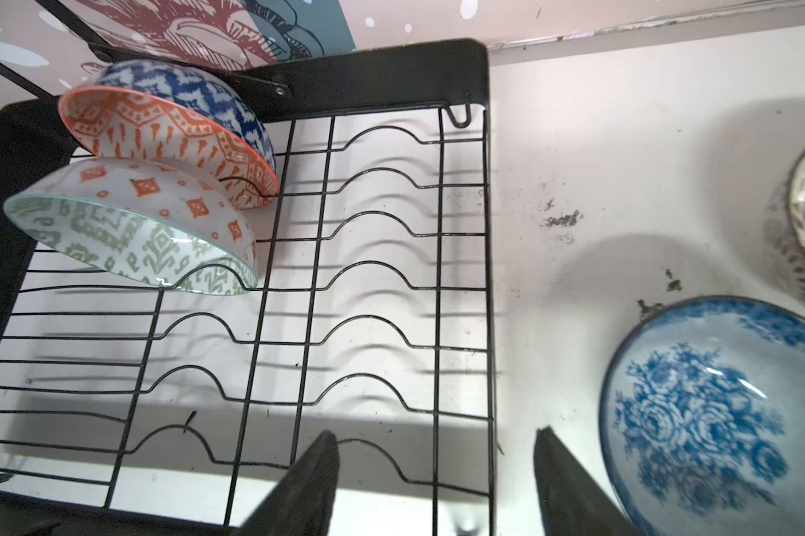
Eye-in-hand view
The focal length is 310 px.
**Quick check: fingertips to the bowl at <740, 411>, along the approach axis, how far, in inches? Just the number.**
2.2

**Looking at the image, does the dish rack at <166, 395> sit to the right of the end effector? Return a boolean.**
False

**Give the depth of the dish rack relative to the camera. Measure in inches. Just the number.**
9.4

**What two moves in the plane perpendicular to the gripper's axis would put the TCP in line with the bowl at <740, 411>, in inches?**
right 6.6 / down 2.1

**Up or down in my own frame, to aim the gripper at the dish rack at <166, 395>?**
down

